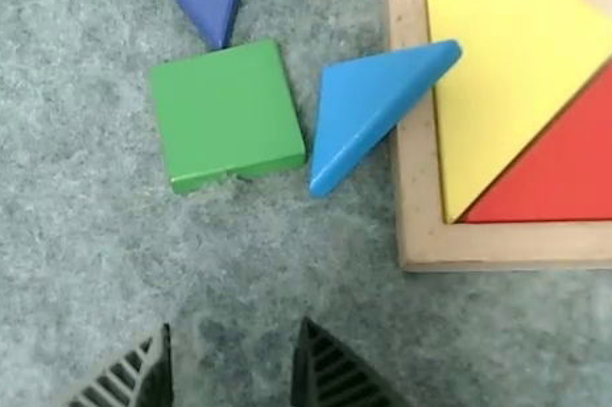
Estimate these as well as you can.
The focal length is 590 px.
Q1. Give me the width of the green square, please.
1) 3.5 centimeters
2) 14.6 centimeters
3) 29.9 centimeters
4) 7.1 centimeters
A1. 1) 3.5 centimeters

